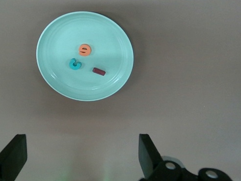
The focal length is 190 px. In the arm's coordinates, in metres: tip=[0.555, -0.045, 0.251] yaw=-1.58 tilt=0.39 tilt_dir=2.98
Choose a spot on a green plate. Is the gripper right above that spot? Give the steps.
Green plate: at (84, 27)
Spot straight below the gripper: (97, 39)
Offset right in the image ≈ -0.024 m
Offset up in the image ≈ 0.026 m
Image right, in the arm's axes = (cos(yaw), sin(yaw)) = (cos(-1.58), sin(-1.58)) = (-0.009, -1.000)
Image up, in the arm's axes = (-sin(yaw), cos(yaw)) = (1.000, -0.009)
Move = offset right × image right + offset up × image up = -0.024 × (-0.009, -1.000) + 0.026 × (1.000, -0.009) = (0.026, 0.024) m
Goal = tip + move = (0.555, -0.045) + (0.026, 0.024) = (0.581, -0.021) m
Length of the move = √(0.026² + 0.024²) = 0.035 m
Lined up (within 0.02 m)? 0.035 ≥ 0.02, so no
